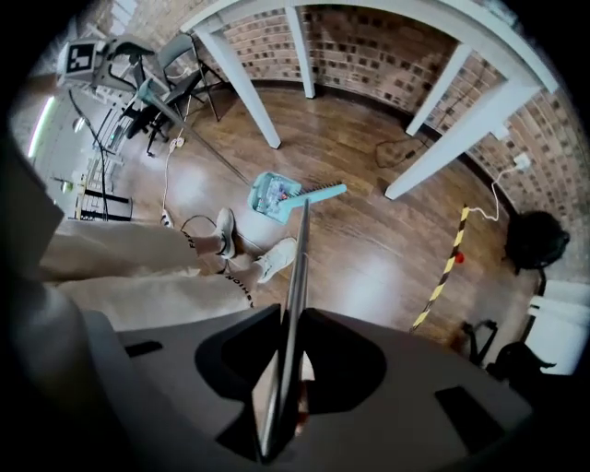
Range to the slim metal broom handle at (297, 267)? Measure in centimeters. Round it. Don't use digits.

Fifteen centimetres.

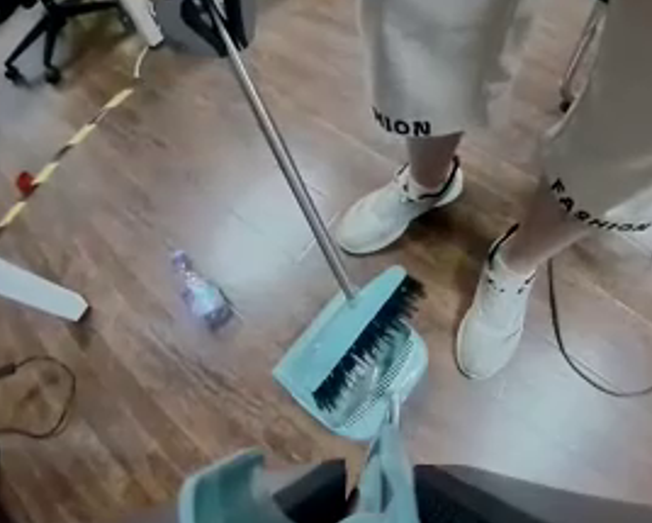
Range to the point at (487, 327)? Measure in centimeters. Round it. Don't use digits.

Sixty-one centimetres.

